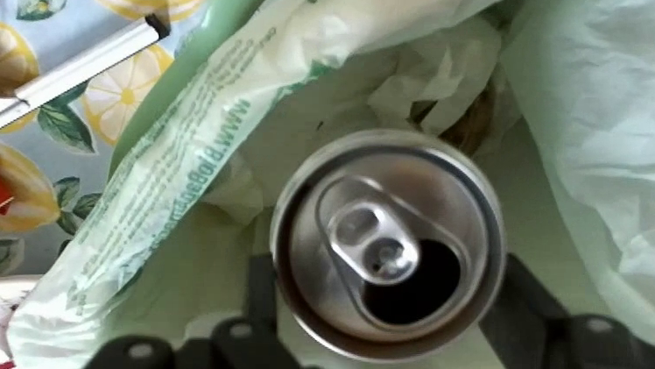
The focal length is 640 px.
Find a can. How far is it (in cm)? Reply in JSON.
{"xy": [389, 245], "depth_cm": 15.2}
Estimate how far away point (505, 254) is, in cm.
14.9
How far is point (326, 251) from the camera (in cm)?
15.7
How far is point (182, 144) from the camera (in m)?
0.207
